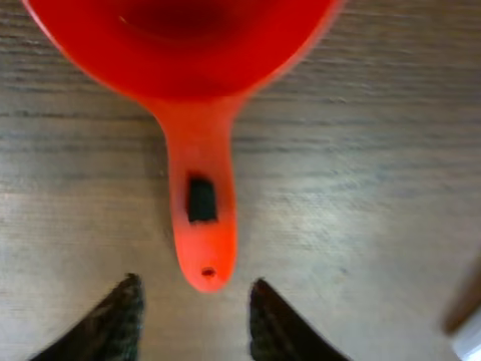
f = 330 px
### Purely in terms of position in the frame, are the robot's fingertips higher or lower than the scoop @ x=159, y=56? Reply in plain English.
The robot's fingertips are lower in the frame.

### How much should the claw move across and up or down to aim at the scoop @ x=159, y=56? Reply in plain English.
To face the scoop @ x=159, y=56 head-on, the hand should translate 0.9 cm to the left and 6.5 cm up.

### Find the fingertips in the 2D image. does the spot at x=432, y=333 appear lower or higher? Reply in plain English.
In the 2D image, the spot at x=432, y=333 appears lower than the fingertips.

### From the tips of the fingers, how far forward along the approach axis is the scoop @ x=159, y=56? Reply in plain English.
Counting only the direction the gripper points, the scoop @ x=159, y=56 is ahead of the jaw tips by 0.9 cm.

